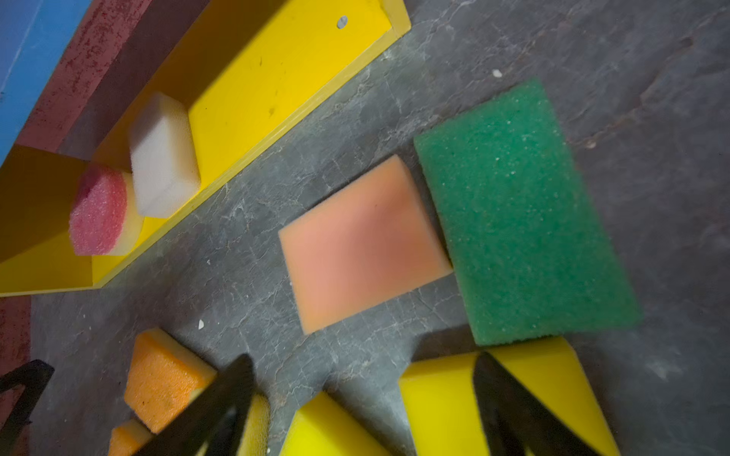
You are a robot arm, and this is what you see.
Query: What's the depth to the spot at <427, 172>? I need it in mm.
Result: About 153 mm.
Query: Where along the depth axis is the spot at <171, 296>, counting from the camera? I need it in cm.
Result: About 29.1 cm.
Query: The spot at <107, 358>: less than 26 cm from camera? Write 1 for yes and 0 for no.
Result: 0
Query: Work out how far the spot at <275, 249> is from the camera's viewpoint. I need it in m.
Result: About 0.226 m.
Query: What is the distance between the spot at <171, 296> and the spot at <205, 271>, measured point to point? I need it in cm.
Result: About 6.6 cm.
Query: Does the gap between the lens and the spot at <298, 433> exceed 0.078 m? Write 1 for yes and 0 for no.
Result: 1
